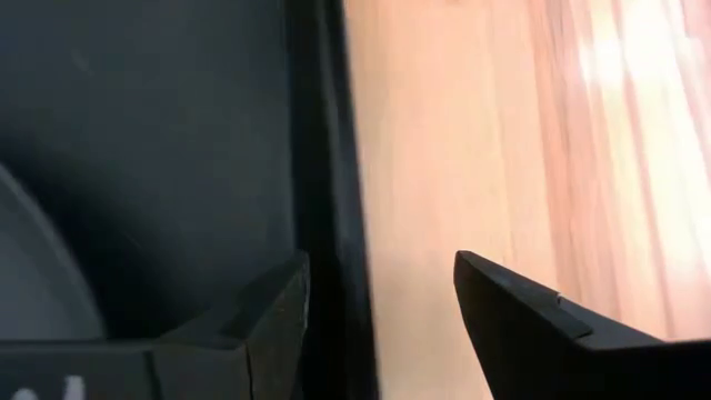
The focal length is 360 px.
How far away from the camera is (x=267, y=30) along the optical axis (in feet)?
0.478

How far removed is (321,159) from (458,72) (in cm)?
7.4

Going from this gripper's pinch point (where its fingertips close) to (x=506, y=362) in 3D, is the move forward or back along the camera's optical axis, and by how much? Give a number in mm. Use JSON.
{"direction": "back", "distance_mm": 30}

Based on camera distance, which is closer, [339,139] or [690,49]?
[339,139]

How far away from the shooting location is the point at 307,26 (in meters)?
0.148

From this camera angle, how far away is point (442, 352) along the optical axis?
0.132 meters

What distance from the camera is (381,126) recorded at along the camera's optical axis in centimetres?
14.6

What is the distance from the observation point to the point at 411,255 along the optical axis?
0.452 feet

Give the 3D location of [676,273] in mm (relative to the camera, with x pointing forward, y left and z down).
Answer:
(156, -141, 31)

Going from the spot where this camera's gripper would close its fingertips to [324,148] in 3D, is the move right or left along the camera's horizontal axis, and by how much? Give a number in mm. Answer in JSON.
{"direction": "left", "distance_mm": 21}

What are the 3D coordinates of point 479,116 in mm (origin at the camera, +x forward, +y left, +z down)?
(156, -55, -37)

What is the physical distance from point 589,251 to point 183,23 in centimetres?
18.9

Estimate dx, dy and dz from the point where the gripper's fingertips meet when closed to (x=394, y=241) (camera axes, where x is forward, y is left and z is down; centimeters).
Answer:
(2.9, -0.6, -0.3)

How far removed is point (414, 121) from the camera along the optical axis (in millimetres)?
150

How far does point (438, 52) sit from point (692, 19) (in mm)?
148

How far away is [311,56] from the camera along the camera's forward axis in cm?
14.6

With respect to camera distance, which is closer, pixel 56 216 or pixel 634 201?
pixel 56 216

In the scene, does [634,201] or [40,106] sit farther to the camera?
[634,201]

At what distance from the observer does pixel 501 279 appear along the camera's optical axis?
0.084 meters

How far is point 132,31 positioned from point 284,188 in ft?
0.276

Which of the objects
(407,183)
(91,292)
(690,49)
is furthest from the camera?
(690,49)

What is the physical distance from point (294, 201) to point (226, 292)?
3.9cm

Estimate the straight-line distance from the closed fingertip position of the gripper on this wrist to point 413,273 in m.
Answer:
0.031

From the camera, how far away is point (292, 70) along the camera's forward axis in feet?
0.470

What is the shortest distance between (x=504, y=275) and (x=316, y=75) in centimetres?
10.3

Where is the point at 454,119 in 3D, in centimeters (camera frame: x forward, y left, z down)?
(15.3, -4.3, -3.5)

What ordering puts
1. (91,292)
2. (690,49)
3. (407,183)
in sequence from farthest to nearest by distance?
(690,49) → (407,183) → (91,292)
